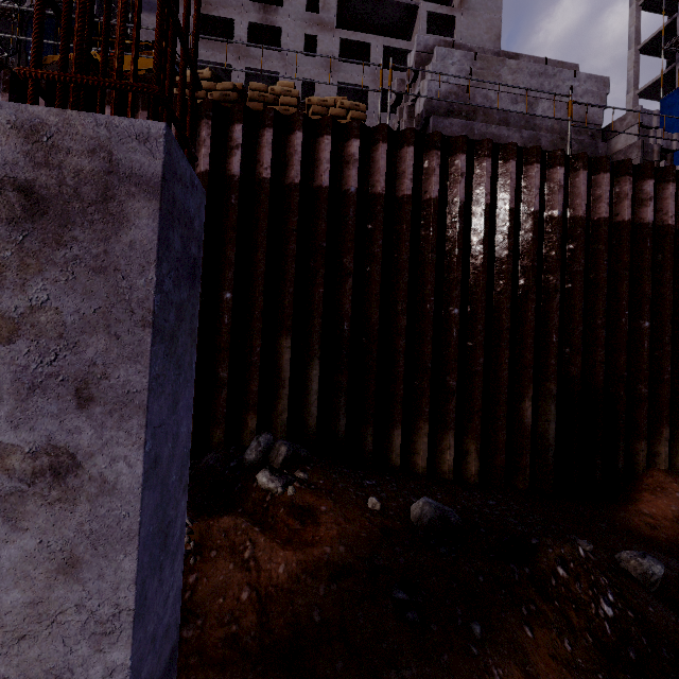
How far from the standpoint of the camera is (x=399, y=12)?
106ft

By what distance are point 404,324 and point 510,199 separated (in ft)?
10.3

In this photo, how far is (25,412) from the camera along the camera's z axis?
4.04ft

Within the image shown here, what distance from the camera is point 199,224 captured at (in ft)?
6.00

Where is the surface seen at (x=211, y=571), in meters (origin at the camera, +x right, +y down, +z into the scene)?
(-1.18, 2.14, 3.13)

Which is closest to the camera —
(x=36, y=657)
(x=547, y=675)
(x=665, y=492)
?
(x=36, y=657)

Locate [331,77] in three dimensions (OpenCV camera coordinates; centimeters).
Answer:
(-71, -2336, 3033)

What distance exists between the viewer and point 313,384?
19.0 feet

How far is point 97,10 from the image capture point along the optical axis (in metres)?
27.8

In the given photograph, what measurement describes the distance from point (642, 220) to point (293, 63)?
1312 inches

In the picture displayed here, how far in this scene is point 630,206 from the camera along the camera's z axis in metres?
6.71

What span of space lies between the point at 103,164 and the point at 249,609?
11.0ft

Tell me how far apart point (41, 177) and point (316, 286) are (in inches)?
183

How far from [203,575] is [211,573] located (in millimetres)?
75

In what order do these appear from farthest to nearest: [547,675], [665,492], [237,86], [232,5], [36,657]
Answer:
[232,5], [237,86], [665,492], [547,675], [36,657]

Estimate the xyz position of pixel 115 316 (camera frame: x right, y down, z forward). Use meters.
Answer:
(-0.84, -0.09, 1.28)

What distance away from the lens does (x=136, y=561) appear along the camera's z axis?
1.27m

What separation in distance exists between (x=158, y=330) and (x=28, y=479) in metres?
0.69

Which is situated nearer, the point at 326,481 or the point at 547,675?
the point at 547,675

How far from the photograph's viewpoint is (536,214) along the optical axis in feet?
21.1

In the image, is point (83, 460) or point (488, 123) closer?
point (83, 460)

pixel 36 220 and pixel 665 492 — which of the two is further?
pixel 665 492

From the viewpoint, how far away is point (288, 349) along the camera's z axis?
18.9 feet
